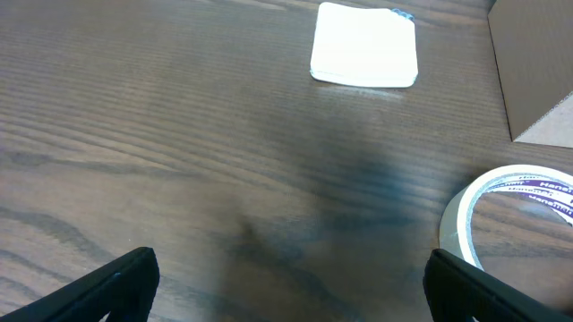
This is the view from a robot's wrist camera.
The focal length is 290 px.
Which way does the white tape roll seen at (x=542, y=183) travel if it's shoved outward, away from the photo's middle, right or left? Right.
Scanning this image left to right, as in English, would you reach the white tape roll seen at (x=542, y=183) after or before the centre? After.
